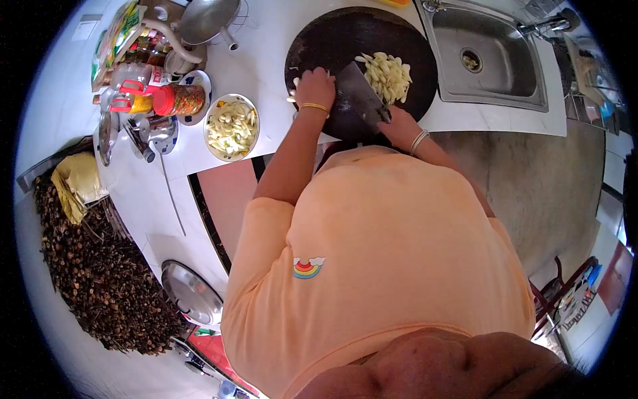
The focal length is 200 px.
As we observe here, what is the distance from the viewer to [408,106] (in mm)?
429

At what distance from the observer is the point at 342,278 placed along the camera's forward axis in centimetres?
17.3

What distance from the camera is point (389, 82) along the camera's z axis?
396mm

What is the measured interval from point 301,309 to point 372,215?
114 mm

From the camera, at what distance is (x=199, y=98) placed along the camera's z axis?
0.48m

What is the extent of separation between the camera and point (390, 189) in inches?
8.83

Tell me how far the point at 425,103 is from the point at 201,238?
935 millimetres

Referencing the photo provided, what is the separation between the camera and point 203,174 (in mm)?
700

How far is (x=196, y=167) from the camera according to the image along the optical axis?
2.142 ft

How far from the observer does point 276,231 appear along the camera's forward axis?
27.1 centimetres

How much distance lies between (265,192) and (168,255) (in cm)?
98.4

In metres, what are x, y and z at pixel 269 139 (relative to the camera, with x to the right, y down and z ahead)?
(-0.167, -0.178, 0.560)

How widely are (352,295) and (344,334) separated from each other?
0.04 metres

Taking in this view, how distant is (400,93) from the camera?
0.41 m

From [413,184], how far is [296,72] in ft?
1.32

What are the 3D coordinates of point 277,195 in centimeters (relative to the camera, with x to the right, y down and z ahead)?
(-8.3, -0.9, 33.4)

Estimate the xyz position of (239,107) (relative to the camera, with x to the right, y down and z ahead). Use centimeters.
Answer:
(-24.9, -26.4, 49.8)
